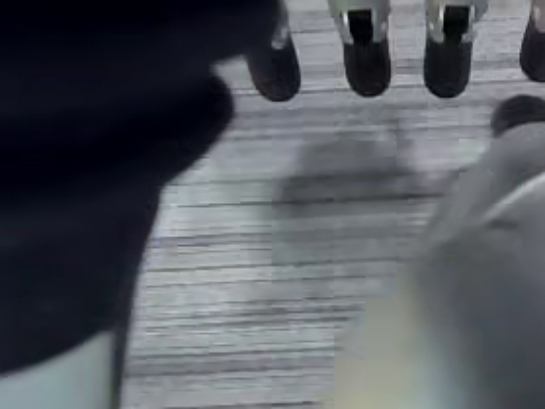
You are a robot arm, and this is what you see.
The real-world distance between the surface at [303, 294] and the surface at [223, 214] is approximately 11.3 cm.
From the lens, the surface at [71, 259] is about 7.2 cm away.
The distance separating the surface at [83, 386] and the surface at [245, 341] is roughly 54.2 cm.
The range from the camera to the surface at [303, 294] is 61.5 cm.
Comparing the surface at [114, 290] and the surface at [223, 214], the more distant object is the surface at [223, 214].
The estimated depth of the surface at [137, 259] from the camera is 9.1 cm.
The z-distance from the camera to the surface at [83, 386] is 9.7 cm.
